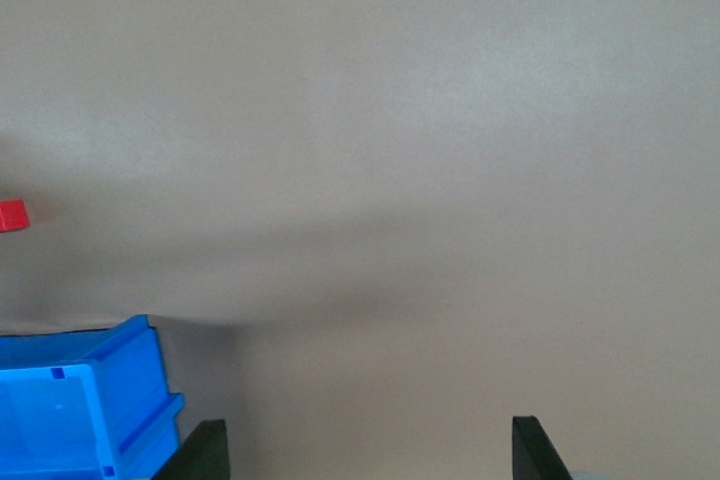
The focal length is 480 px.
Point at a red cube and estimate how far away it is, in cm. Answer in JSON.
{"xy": [14, 213], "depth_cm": 59.5}
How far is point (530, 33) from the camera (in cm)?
52.9
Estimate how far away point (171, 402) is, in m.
0.641
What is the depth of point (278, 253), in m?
0.604
